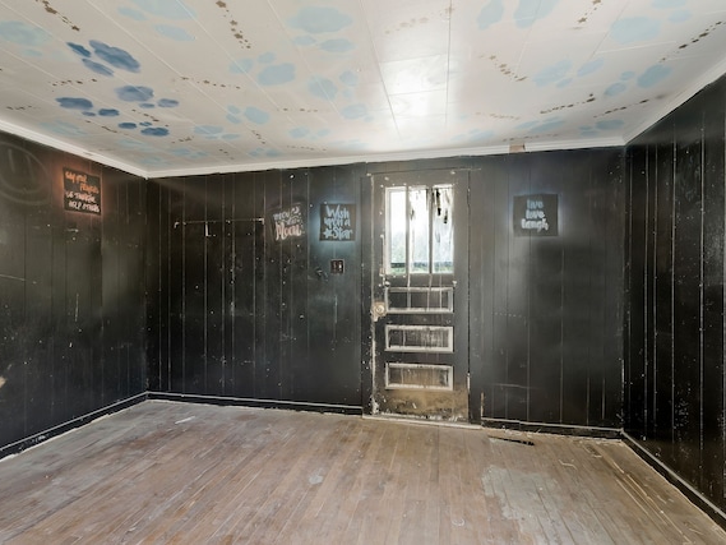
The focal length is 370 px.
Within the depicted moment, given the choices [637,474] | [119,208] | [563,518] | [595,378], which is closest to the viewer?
[563,518]

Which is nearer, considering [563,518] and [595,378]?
[563,518]

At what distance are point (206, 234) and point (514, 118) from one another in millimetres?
3108

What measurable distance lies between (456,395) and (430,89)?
2.53 meters

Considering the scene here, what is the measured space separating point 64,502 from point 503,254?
3.57 metres

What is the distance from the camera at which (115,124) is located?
2695 mm

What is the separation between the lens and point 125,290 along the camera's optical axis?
3.77m

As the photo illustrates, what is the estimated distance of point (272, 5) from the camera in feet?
4.89

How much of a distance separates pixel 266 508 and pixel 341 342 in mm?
1659

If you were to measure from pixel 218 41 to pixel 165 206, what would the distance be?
107 inches

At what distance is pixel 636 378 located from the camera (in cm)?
285

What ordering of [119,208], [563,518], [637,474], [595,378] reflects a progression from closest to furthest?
[563,518]
[637,474]
[595,378]
[119,208]

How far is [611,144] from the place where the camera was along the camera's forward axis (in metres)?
3.07

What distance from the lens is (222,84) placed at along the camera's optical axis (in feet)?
7.00

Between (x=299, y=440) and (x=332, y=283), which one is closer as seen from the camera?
(x=299, y=440)

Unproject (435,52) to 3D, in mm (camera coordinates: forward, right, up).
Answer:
(1815, 359, 1088)

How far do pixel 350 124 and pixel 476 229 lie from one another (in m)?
1.45

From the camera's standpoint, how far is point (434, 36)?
5.55ft

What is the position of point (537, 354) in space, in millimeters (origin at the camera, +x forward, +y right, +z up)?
(3188, 1513, -708)

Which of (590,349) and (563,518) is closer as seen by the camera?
(563,518)

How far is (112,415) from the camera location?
353 cm

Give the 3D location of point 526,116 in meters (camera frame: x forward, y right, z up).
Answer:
(2.62, 1.16, 1.11)

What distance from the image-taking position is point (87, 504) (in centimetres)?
214
